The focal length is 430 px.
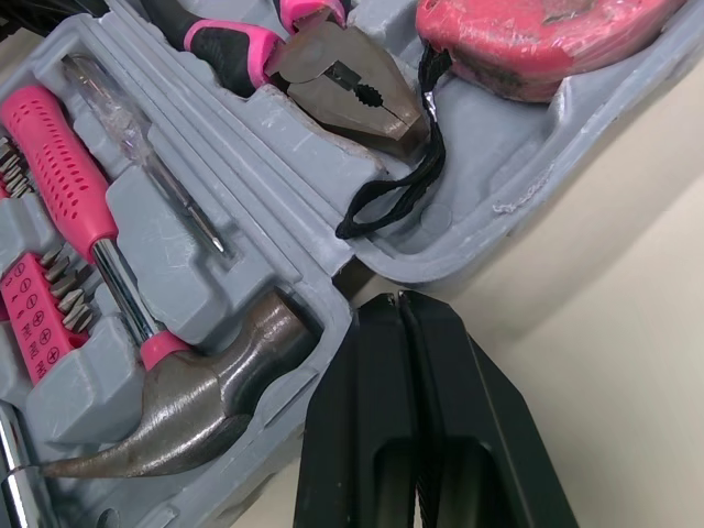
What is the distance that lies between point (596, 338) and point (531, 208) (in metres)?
0.03

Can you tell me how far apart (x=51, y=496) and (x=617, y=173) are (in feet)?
0.55

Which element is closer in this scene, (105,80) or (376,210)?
(376,210)

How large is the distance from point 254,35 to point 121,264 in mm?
80

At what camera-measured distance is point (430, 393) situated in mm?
64

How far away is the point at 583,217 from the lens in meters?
0.10

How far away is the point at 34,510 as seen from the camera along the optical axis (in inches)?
4.39

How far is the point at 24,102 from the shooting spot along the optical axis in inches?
6.89

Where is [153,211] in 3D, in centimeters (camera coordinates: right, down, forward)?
(-6.0, -1.6, 12.9)

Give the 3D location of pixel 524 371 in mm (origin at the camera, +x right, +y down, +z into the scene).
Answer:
(37, 23, 92)

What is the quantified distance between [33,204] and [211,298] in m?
0.09

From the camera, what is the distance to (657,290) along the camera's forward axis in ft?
0.29

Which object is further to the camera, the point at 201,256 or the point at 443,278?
the point at 201,256

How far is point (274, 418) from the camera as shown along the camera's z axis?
3.63 inches

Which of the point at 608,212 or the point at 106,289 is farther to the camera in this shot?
the point at 106,289

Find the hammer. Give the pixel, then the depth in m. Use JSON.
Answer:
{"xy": [187, 407], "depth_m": 0.101}

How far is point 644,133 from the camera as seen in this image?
0.10 m

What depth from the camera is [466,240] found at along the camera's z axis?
88mm
